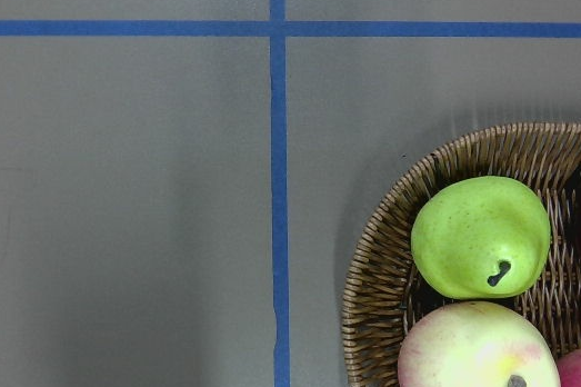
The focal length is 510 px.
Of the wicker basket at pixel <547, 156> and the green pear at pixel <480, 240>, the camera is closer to the green pear.
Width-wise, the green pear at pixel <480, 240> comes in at 2.9 inches.
